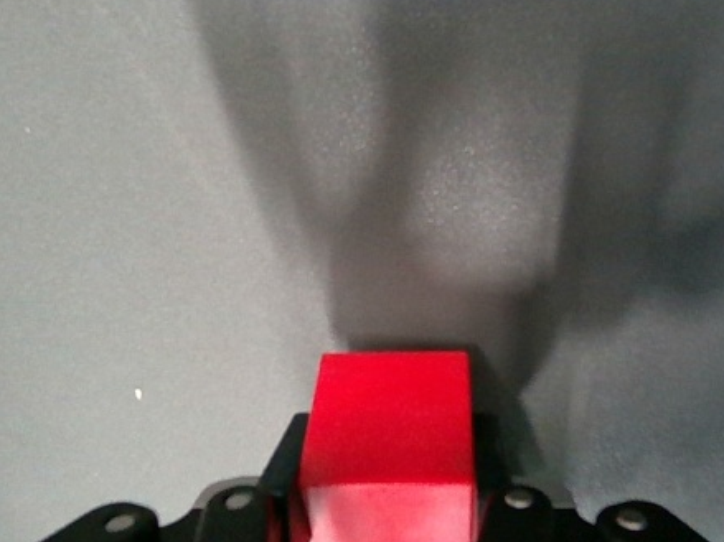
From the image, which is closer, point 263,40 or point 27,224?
point 263,40

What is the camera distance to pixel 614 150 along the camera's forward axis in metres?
0.11

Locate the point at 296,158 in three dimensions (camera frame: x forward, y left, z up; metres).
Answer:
(0.127, 0.013, 0.022)

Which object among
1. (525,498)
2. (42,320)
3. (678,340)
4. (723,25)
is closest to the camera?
(723,25)

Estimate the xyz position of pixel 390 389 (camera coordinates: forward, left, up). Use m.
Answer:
(0.143, -0.006, -0.026)

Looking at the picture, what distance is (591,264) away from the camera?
0.421 ft

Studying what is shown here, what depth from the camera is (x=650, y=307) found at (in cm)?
13.2

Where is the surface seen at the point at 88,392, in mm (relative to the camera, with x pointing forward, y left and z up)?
(197, 80, -36)

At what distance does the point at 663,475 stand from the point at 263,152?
0.444 feet

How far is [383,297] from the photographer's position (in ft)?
0.48

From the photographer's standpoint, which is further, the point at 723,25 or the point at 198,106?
the point at 198,106

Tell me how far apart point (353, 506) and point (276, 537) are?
0.67 inches

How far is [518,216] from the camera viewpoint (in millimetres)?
124

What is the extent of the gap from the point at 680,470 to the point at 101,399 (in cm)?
16.6

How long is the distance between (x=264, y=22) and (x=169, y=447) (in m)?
0.14

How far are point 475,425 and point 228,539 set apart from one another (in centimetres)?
6.4

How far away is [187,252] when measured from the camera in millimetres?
150

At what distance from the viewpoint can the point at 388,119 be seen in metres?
0.12

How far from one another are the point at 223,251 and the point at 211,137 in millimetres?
29

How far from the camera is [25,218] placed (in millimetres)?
154

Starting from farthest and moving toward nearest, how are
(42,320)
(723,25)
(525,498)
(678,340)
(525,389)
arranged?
(42,320)
(525,389)
(678,340)
(525,498)
(723,25)

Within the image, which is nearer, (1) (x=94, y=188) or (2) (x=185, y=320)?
(1) (x=94, y=188)

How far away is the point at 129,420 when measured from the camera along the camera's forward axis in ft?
0.66
